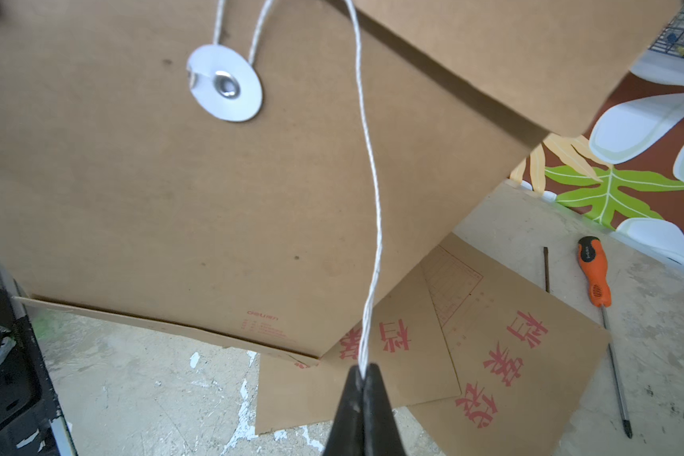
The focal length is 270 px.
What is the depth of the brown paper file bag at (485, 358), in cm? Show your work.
Real span ≈ 24.1 cm
Edge pixels: (435, 441), (532, 283)
Span in pixels = √((532 - 435)² + (441 - 283)²) = 185 px
Depth = focal length × real span / span in pixels = 270 × 24.1 / 185 = 35.2 cm
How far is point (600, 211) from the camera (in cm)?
50.4
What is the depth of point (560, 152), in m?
0.50
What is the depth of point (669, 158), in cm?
40.2
